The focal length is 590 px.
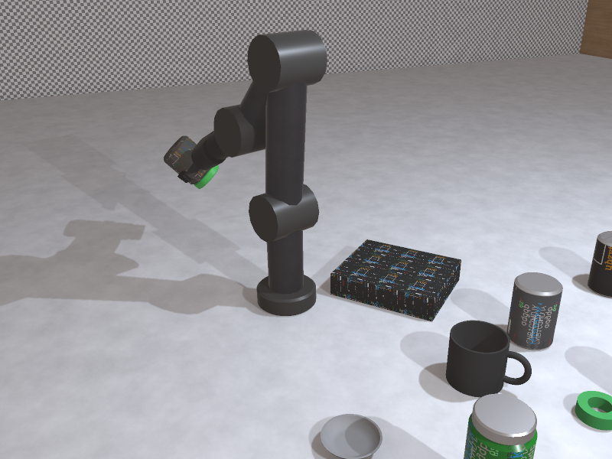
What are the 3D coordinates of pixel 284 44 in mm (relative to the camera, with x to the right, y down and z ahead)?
(-32, -273, 867)

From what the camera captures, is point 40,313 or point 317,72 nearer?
point 317,72

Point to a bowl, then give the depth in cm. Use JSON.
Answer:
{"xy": [351, 436], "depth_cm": 79.1}

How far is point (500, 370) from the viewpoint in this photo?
85.3 cm

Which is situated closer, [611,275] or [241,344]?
[241,344]

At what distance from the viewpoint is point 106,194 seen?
5.425ft

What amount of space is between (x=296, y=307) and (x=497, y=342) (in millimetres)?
353

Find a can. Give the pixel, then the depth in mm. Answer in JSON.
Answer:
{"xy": [534, 310], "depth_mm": 933}

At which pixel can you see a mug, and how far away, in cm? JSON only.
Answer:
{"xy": [478, 366], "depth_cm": 84.2}

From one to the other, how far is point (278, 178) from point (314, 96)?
194.2 centimetres

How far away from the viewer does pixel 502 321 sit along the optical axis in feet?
3.422

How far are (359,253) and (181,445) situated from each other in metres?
0.546

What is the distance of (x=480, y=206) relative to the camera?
1.534 meters

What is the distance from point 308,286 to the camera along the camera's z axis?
1.097 metres

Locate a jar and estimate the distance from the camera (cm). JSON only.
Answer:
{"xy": [185, 161], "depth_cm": 121.6}

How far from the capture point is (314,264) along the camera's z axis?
125.3 centimetres

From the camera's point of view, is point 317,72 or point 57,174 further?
point 57,174

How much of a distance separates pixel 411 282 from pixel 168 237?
608 millimetres

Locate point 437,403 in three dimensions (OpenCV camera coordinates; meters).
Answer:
(0.191, 0.253, 0.853)

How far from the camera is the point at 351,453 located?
76.4cm

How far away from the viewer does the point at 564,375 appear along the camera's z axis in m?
0.906
